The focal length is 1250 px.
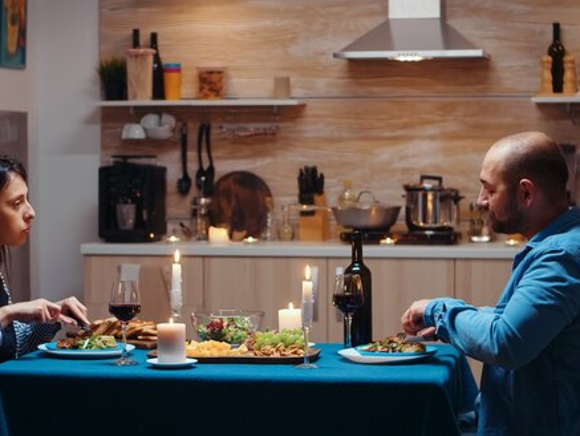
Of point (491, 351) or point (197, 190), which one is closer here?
point (491, 351)

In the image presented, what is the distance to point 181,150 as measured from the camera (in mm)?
6312

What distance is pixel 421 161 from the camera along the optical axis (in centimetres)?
616

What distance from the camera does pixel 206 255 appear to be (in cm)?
572

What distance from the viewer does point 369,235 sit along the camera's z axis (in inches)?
227

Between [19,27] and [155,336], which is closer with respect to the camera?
[155,336]

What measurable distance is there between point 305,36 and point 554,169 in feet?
11.2

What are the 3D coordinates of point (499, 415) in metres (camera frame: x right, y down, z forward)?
(0.47, 0.45, 2.85)

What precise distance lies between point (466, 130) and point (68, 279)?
2150 mm

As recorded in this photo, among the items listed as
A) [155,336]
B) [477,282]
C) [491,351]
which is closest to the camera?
[491,351]

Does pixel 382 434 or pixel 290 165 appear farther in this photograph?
pixel 290 165

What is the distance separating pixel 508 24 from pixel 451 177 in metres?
0.78

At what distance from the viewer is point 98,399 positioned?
289 cm

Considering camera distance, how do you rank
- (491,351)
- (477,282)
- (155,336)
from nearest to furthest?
(491,351) → (155,336) → (477,282)

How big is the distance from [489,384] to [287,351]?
0.51 m

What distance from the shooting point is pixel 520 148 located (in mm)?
2914

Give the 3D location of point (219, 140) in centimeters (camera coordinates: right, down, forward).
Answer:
(-35, -39, 629)

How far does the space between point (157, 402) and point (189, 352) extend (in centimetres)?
26

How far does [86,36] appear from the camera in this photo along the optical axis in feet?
20.9

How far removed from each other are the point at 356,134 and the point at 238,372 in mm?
3431

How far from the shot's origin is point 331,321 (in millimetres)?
5553

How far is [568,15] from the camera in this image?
6011 millimetres

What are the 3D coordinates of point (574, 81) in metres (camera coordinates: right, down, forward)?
(1.32, -0.63, 5.86)
